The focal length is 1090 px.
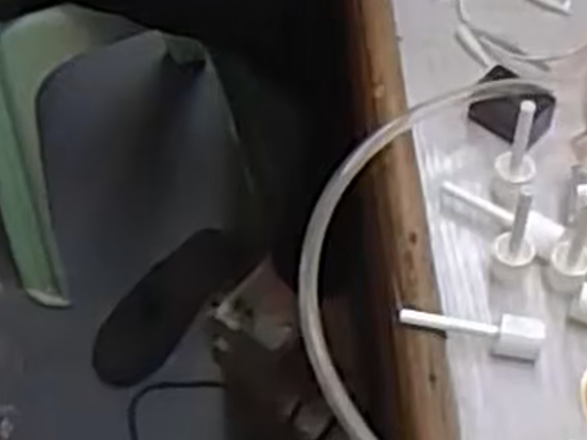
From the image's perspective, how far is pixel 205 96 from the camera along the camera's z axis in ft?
5.297

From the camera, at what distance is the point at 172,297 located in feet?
4.294

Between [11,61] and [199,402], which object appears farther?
[199,402]

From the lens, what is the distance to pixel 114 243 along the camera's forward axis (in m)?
1.626

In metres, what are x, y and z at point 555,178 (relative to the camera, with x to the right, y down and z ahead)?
(0.133, -0.021, 0.547)

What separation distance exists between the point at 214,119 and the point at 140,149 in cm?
12.3

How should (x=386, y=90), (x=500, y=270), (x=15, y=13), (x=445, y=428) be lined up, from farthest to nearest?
(x=15, y=13) > (x=386, y=90) > (x=500, y=270) > (x=445, y=428)

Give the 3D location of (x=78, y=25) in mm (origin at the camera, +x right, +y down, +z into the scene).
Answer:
(-200, -181, 1043)

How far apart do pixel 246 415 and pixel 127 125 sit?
573 millimetres

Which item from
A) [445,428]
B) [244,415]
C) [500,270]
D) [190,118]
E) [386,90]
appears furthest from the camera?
[190,118]

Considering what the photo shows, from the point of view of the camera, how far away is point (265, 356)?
1.245 m

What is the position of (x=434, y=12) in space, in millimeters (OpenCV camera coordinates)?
(80, -118, 620)

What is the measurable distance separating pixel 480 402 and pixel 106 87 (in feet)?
4.146

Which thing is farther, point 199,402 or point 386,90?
point 199,402

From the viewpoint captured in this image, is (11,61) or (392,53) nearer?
(392,53)

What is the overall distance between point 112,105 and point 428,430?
1.263 m

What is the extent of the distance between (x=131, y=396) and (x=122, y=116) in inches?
20.39

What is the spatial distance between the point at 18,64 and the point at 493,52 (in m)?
0.636

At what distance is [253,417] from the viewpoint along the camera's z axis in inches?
49.12

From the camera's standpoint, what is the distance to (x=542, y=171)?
552mm

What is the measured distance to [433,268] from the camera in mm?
520

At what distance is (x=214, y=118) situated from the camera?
161.3 centimetres

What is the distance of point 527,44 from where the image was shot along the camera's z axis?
60.0cm
